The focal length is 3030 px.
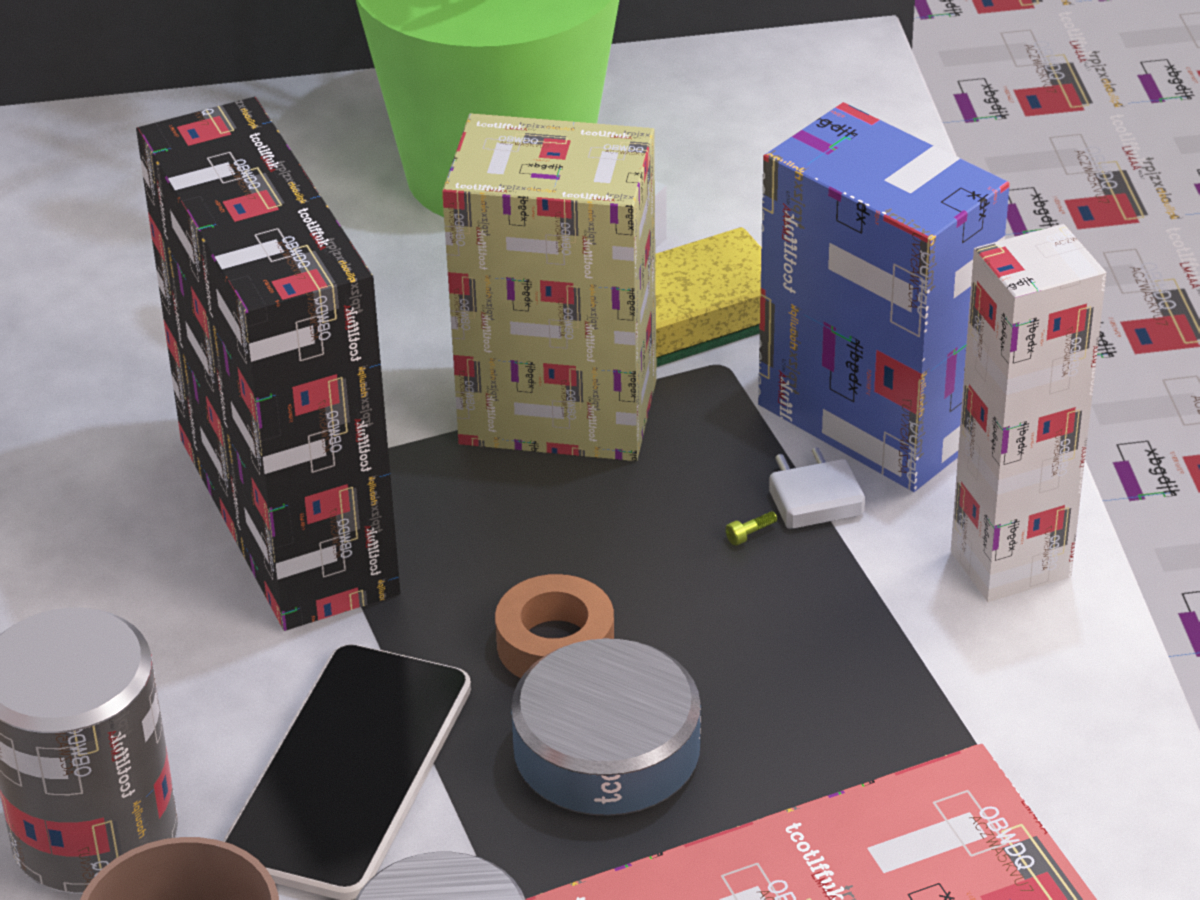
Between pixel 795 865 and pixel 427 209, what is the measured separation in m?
0.53

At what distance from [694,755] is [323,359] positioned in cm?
24.4

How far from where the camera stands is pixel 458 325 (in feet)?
4.91

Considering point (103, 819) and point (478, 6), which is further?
point (478, 6)

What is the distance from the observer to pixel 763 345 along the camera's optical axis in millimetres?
1539

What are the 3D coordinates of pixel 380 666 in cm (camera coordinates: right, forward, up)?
(-10.3, 141.6, -10.1)

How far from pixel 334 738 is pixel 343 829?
56 mm

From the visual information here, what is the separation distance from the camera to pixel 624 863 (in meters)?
1.33

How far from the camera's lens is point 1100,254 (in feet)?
9.51

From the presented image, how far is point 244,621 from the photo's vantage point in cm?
145.3

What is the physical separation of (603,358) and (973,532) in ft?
0.66

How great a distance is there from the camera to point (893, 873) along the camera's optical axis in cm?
131.0

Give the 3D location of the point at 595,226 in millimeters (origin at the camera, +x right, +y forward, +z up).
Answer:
(-2, 1442, 106)

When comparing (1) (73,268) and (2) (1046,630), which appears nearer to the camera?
(2) (1046,630)

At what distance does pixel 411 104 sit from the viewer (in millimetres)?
1639

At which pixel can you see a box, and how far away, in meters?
[273,359], 1.341 meters

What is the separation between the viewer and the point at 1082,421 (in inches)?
55.06

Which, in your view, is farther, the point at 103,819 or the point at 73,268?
the point at 73,268

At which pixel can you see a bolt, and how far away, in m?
(751, 526), 1.485 m
